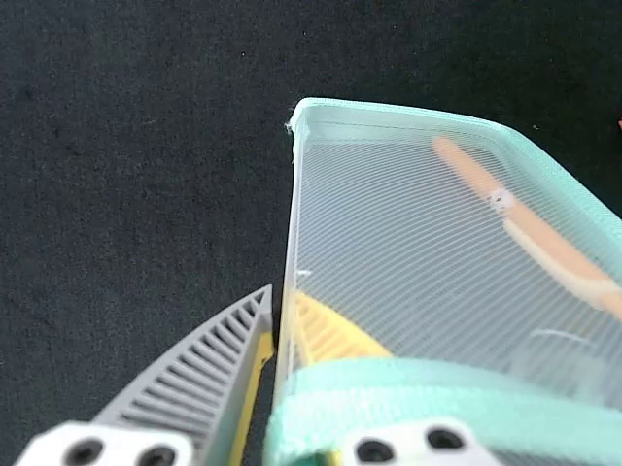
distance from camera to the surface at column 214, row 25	233 millimeters.
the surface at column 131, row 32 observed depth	235 millimeters.
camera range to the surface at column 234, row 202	246 millimeters.
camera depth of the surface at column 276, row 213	247 millimeters.
